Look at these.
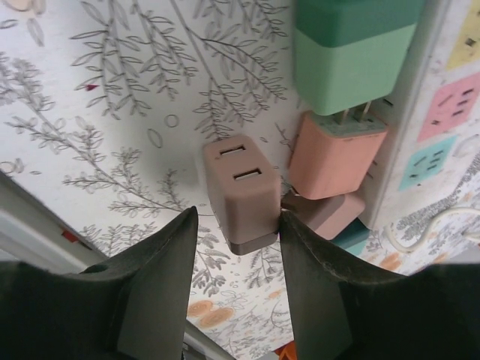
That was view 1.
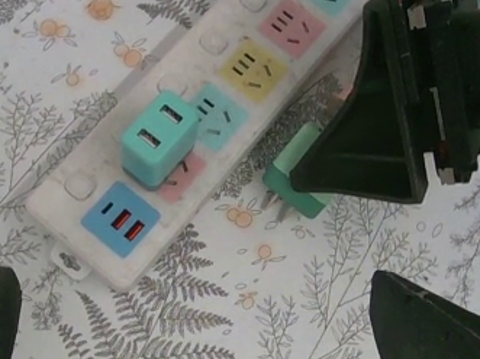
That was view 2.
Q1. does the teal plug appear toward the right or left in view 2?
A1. Left.

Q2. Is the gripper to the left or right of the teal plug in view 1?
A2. Left.

